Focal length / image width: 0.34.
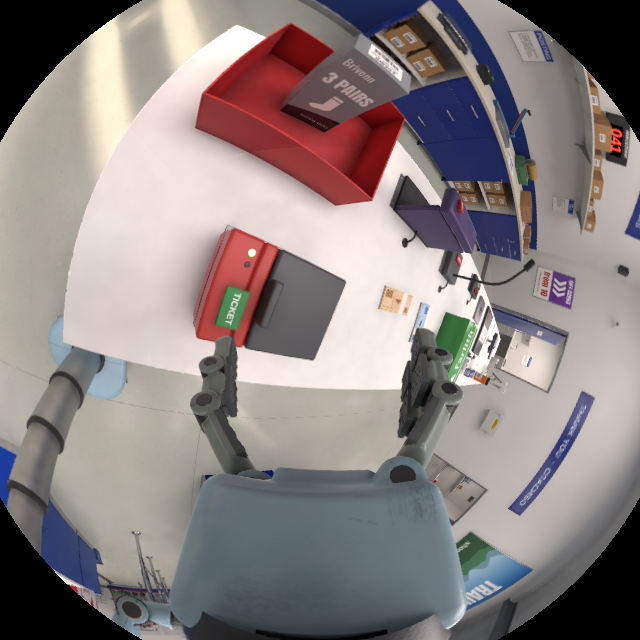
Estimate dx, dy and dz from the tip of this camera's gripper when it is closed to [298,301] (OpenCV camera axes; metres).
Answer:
(-0.032, -0.047, 0.158)

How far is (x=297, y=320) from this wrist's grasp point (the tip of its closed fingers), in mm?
172

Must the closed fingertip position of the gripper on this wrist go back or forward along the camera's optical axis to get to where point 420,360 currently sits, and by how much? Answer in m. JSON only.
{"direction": "back", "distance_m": 0.042}

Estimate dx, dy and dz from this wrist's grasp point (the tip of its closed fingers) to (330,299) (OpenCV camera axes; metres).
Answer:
(0.014, -0.053, 0.188)

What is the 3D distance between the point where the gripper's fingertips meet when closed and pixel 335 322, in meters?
0.347

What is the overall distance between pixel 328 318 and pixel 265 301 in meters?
0.114

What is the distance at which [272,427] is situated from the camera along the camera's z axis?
170.1 centimetres

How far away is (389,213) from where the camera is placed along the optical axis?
47.9cm

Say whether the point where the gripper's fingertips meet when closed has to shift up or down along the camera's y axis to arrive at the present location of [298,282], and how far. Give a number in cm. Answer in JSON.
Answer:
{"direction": "up", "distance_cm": 7.2}

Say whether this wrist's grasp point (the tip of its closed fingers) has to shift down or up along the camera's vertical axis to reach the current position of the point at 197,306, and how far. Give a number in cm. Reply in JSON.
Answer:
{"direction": "up", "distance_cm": 4.1}

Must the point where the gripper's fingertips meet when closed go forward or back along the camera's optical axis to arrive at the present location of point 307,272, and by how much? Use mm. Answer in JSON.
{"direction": "forward", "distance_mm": 151}

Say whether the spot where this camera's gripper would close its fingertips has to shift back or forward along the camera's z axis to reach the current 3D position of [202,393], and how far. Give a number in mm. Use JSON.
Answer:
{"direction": "back", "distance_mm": 55}

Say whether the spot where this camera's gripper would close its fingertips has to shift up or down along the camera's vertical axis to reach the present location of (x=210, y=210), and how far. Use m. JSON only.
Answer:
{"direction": "up", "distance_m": 0.188}

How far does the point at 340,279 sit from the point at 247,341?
16.4 cm

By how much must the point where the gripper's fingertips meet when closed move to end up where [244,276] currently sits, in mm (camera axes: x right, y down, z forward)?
(-92, -74, 105)

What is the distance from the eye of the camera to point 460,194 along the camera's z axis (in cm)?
209.0

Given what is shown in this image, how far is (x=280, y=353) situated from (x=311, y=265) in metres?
0.132

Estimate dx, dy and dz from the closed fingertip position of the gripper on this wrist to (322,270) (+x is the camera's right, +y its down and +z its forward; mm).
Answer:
(1, -92, 164)

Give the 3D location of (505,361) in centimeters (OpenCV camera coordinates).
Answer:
(522.3, 116.9, 459.1)

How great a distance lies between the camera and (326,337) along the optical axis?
48.8 centimetres
